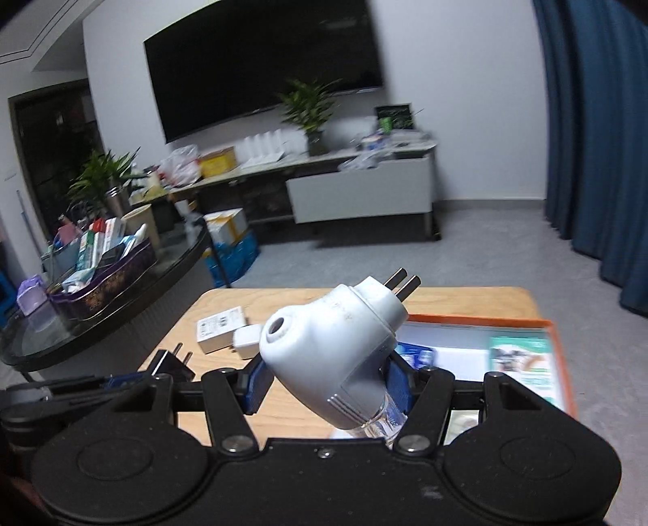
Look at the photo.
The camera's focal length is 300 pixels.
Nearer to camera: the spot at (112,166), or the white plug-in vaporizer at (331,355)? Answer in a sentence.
From the camera's viewpoint, the closer of the spot at (112,166) and the white plug-in vaporizer at (331,355) is the white plug-in vaporizer at (331,355).
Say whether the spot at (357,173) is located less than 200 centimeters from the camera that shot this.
yes
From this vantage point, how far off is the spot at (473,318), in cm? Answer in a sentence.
The depth at the spot at (473,318) is 30.2 centimeters.
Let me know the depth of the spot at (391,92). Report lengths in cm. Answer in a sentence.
The z-distance from the camera to the spot at (391,92) is 132.8 centimeters.
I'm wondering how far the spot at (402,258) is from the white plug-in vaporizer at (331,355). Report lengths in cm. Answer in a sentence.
The segment joining the white plug-in vaporizer at (331,355) and the spot at (402,258) has a length of 124.6 centimeters.
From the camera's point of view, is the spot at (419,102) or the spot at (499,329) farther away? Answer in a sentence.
Comparing how far the spot at (499,329) and the spot at (419,102) are from the camera, the farther is the spot at (419,102).
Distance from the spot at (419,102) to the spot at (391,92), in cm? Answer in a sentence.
A straight line from the spot at (391,92) to the spot at (419,102) would be 15.6 centimeters long.
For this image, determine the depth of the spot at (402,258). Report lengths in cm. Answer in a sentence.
From the lens, the spot at (402,258) is about 129.5 centimeters away.
